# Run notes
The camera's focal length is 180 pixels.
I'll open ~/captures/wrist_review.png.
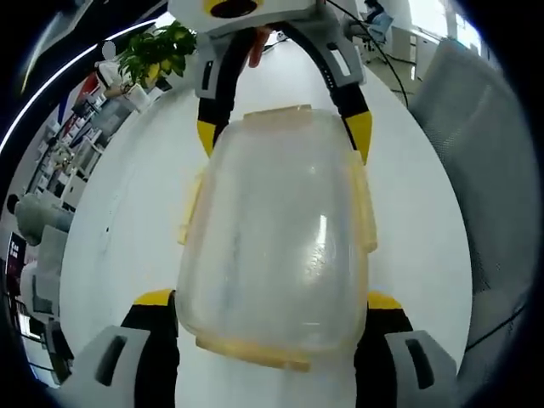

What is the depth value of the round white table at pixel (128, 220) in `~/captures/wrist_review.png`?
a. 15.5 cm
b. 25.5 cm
b.
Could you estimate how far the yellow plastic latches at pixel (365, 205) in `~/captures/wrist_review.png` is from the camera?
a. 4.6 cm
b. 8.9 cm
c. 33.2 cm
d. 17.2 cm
b.
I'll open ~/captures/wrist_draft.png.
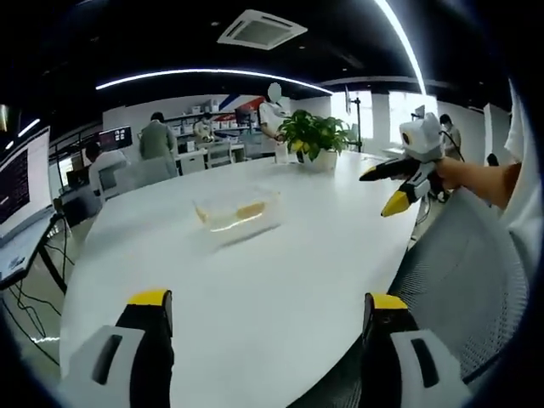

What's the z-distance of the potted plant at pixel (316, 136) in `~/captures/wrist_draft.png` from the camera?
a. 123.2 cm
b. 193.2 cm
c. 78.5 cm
c.
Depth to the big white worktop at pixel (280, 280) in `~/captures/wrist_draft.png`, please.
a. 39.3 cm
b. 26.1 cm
b.
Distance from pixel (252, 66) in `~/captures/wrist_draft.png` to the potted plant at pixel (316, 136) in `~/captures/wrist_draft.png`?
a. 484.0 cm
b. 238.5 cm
a.
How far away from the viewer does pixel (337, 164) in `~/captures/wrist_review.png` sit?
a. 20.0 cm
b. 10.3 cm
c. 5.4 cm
b.
